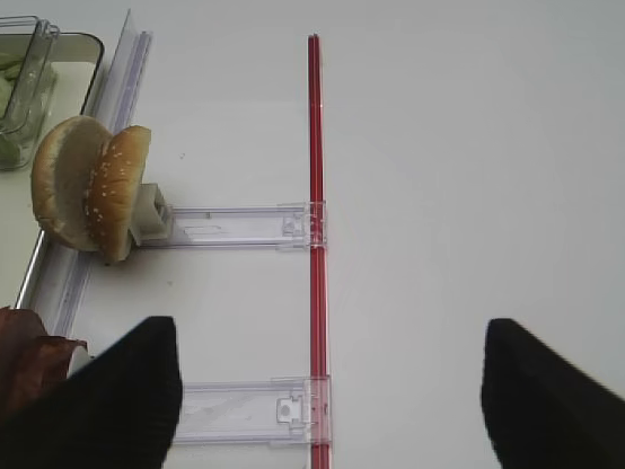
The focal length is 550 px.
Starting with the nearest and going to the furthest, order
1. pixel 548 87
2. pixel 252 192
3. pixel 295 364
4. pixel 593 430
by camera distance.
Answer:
pixel 593 430 → pixel 295 364 → pixel 252 192 → pixel 548 87

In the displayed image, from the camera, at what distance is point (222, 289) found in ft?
1.25

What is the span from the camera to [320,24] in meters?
0.55

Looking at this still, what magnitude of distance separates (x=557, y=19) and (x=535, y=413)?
55.5 centimetres

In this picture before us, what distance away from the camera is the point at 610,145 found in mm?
448

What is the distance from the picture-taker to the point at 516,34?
53.2 cm

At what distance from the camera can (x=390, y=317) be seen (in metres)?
0.37

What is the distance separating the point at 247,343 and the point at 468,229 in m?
0.18

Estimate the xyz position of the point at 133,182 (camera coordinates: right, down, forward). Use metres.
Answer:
(-0.107, -0.032, 0.333)

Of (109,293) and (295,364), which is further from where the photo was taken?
(109,293)

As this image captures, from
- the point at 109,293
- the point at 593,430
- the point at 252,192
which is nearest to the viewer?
the point at 593,430

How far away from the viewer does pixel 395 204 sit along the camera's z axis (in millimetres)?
419

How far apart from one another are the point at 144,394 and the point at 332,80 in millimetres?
434

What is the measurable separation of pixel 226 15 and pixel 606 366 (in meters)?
0.46

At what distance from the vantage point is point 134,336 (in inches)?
4.21

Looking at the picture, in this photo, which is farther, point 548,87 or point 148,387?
point 548,87

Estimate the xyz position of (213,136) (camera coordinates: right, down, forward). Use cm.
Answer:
(-8.3, -8.2, 46.1)

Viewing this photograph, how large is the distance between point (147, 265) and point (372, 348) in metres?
0.17

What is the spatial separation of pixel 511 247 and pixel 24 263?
13.55 inches

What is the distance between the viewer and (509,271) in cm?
38.6

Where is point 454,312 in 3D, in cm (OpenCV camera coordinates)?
(9.5, 5.2, 36.9)

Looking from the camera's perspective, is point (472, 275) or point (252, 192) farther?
point (252, 192)

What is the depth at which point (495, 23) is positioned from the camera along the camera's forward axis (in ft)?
1.78
